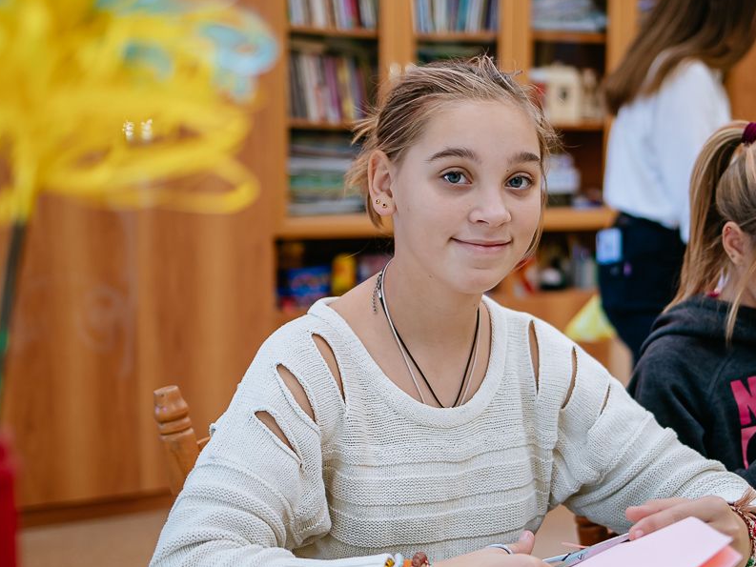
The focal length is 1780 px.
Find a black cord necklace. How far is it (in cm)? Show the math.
Position in the image: (415, 362)
Edges: (377, 284), (466, 390)
Span in pixels = √((466 − 377)² + (390 − 284)²) = 138 px
True span ≈ 12.4 cm
Depth = focal length × true span / span in pixels = 1780 × 12.4 / 138 = 159.9 cm
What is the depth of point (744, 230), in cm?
195.2
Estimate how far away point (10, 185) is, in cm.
89.6
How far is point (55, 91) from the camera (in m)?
0.892
